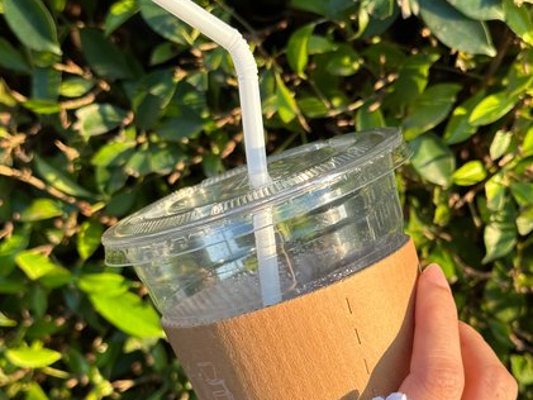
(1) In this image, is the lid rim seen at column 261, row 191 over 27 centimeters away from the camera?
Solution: yep
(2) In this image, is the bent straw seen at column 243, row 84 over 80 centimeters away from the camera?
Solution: nope
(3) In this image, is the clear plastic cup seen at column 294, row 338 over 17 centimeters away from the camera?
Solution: yep
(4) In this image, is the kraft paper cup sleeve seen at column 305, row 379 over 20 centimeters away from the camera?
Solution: yep
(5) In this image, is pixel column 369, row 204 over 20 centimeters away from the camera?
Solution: yep
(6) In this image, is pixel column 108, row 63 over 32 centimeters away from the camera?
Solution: yep
